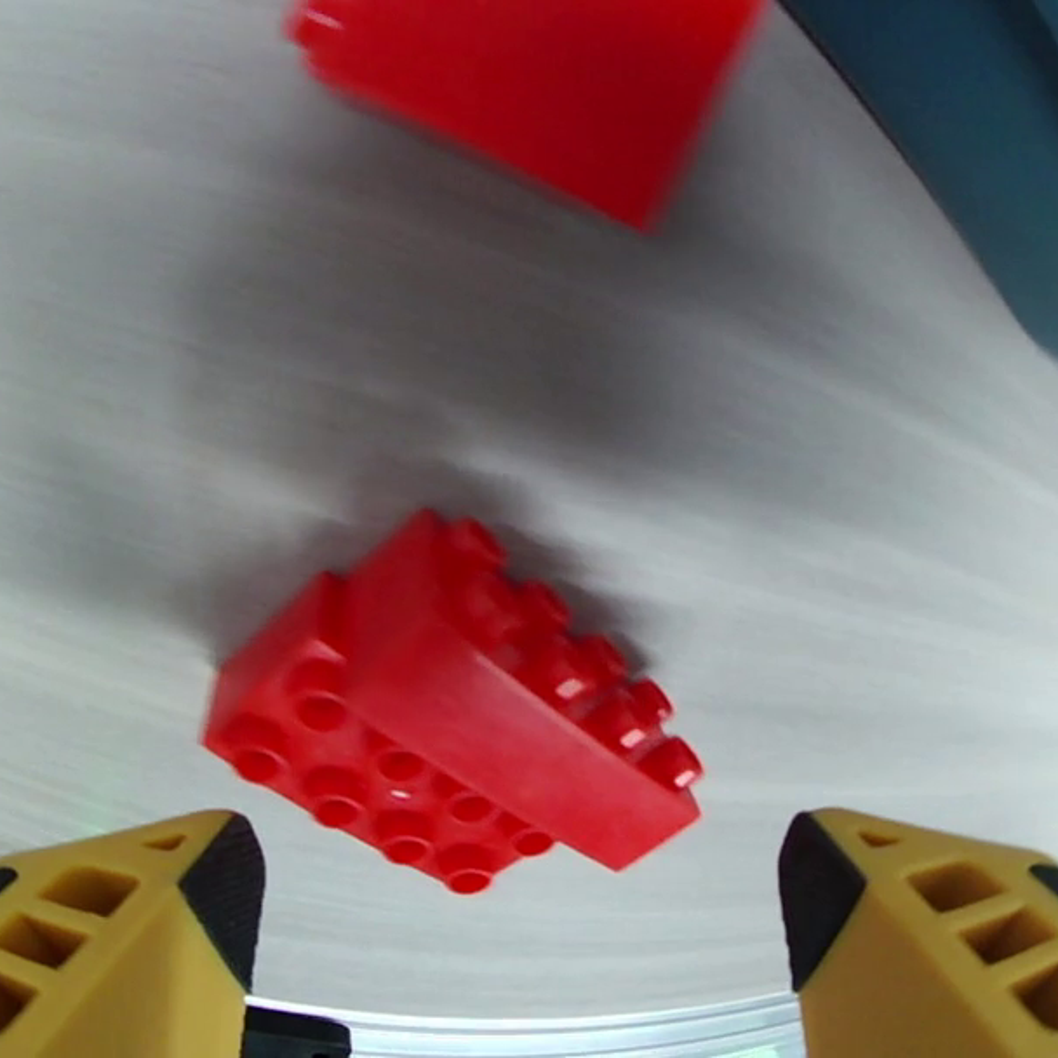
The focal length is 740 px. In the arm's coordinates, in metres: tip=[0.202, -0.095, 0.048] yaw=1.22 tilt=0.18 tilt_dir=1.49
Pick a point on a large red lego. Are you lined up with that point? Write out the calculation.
Large red lego: at (451, 716)
Where the gripper would land: (495, 802)
Error right in the image: about -0.007 m
Error up in the image: about 0.018 m
Image right, in the arm's axes = (cos(yaw), sin(yaw)) = (cos(1.22), sin(1.22)) = (0.344, 0.939)
Image up, in the arm's axes = (-sin(yaw), cos(yaw)) = (-0.939, 0.344)
Move = error right * image right + error up * image up = -0.007 * (0.344, 0.939) + 0.018 * (-0.939, 0.344) = (-0.019, 0.000) m
Goal = tip + move = (0.202, -0.095) + (-0.019, 0.000) = (0.183, -0.095) m
Length of the move = sqrt((-0.019)^2 + 0.000^2) = 0.019 m
Lined up (within 0.02 m)? 0.019 < 0.02, so yes
